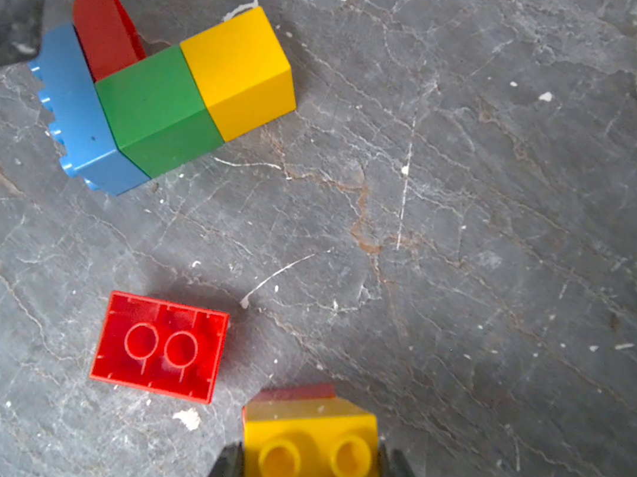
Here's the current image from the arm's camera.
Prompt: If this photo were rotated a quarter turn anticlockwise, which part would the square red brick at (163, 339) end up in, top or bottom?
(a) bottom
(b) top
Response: a

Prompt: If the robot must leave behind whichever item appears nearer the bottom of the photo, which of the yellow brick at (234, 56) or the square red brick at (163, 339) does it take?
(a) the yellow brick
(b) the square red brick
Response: a

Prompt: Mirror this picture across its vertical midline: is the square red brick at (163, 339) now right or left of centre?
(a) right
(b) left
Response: a

